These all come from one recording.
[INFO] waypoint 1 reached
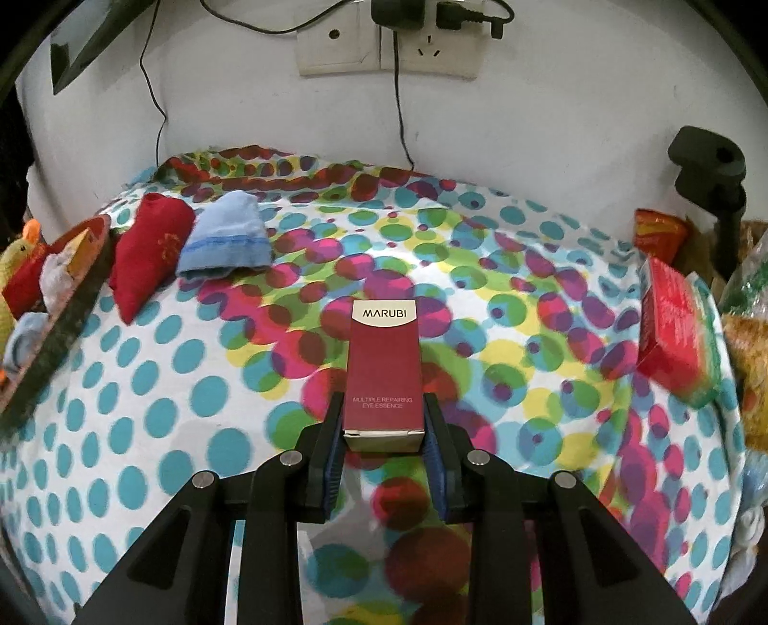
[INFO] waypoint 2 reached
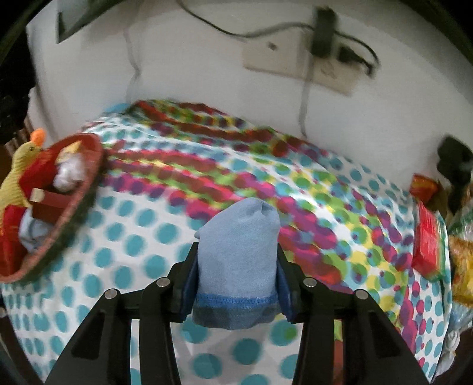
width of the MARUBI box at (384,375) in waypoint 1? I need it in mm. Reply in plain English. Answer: Something like 28 millimeters.
